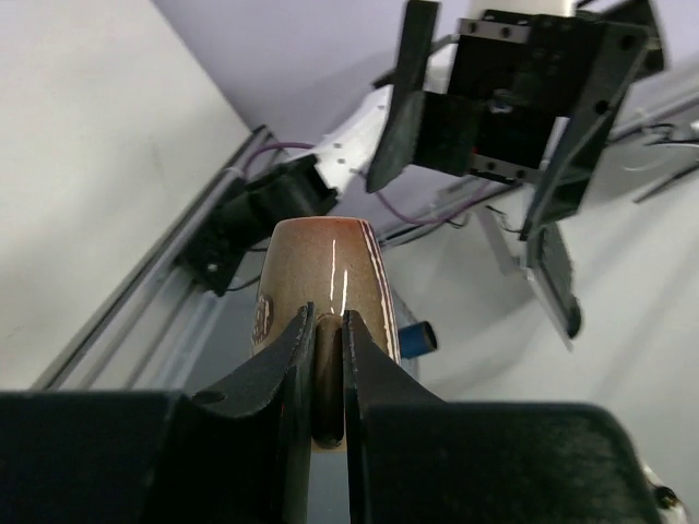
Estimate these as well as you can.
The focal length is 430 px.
The range offset of the spot at (640, 334) beyond the spot at (143, 173) is 577 millimeters.
The camera is separated from the spot at (222, 489) by 55 millimeters.
Along the depth axis, the spot at (658, 341) lies beyond the spot at (40, 355) by 741 millimeters.
The spot at (270, 163) has a depth from the camera of 723 millimeters.
Going straight from the spot at (128, 345) to the spot at (40, 355) covers 71 millimeters.
